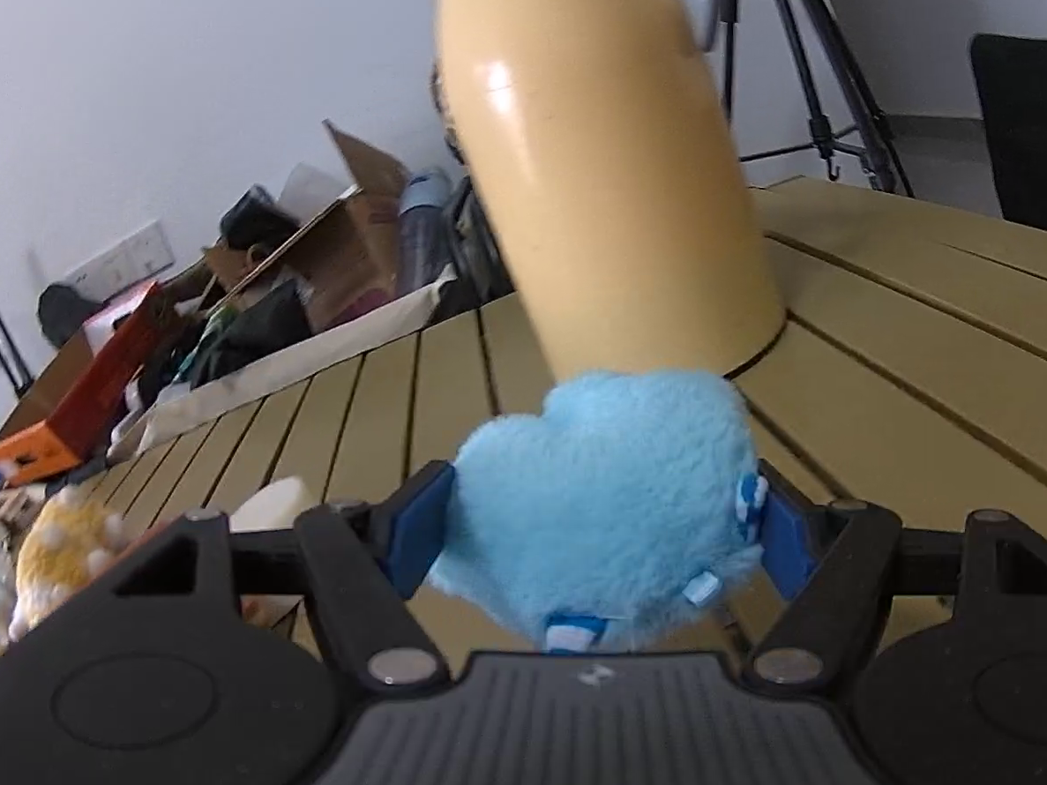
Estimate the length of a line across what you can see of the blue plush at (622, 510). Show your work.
Physical size ~ 6.0 cm
Opposite edges: (448, 513), (759, 509)
Size in the image = sqrt((759 - 448)**2 + (513 - 509)**2) = 311 px
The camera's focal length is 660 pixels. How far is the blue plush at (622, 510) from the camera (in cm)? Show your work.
Depth = focal length * physical size / size in the image = 660 * 6.0 / 311 = 12.7 cm
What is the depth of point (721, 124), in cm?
31.4
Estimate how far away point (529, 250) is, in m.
0.322
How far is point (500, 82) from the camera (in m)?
0.286
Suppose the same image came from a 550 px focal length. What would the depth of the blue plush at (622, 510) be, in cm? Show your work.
Depth = focal length * physical size / size in the image = 550 * 6.0 / 311 = 10.6 cm
